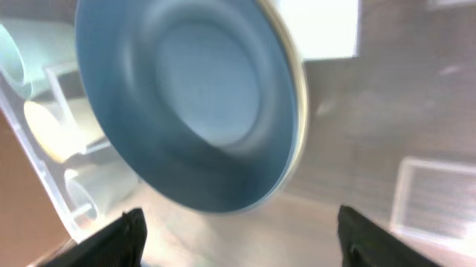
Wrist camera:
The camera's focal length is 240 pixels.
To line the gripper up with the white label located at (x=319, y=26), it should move 6.0 centimeters right and 6.9 centimeters up.
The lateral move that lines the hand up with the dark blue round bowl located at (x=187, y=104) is 5.1 centimeters left.
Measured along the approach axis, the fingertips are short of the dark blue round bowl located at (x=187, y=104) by 16.4 centimeters.
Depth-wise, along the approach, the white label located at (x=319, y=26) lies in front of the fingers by 11.9 centimeters.
